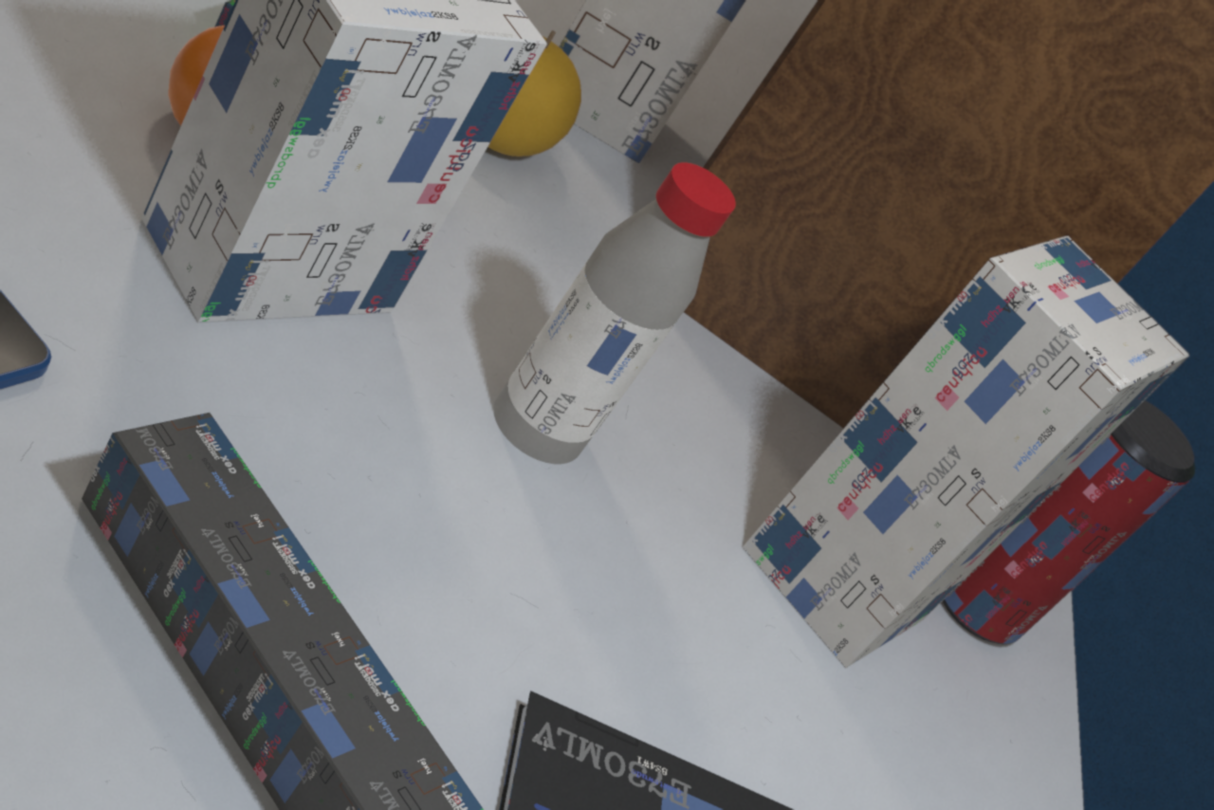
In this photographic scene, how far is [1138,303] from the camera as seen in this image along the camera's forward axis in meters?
3.318

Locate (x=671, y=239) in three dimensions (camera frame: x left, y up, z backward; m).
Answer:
(-0.026, 0.067, -0.661)

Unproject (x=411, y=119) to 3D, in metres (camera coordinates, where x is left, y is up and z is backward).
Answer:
(0.078, 0.114, -0.651)

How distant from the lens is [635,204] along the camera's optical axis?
0.928 metres

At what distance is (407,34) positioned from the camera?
61.2 centimetres

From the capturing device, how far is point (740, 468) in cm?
80.2

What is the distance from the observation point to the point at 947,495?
2.246 ft

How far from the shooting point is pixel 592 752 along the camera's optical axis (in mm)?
611

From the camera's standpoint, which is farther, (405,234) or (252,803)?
(405,234)

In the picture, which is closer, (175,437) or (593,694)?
(175,437)

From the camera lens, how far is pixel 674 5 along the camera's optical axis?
2.961ft

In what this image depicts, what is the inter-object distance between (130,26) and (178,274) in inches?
7.18

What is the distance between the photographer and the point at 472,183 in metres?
0.858

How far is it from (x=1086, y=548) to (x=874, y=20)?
265mm

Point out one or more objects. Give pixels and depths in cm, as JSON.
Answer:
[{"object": "can", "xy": [1075, 527], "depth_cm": 75.1}]

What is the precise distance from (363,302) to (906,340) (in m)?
0.283

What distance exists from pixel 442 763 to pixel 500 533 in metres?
0.161

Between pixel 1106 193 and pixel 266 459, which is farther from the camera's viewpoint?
pixel 1106 193
